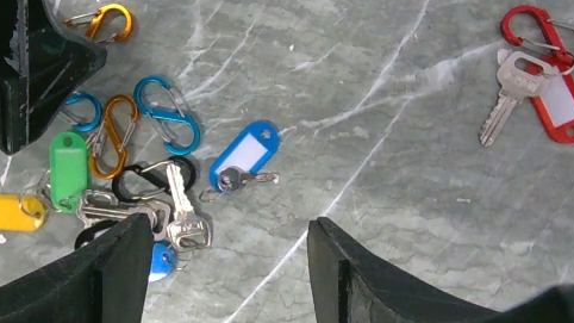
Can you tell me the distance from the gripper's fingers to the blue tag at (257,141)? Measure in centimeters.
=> 12.3 cm
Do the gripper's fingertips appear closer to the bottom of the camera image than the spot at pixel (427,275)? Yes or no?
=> No
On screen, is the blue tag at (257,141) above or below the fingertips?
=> Above
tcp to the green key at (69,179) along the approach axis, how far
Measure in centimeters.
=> 9.0 cm
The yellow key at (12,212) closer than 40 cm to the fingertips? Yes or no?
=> Yes
